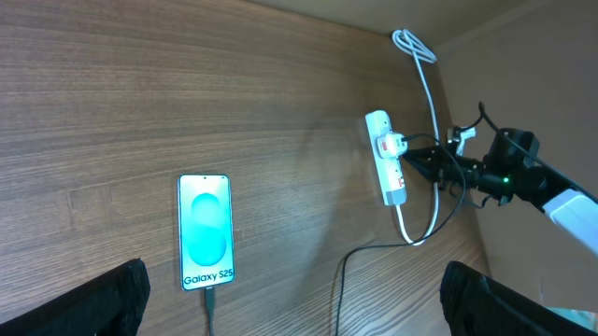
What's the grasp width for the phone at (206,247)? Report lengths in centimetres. 6.7 centimetres
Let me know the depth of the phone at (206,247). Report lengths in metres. 0.390 metres
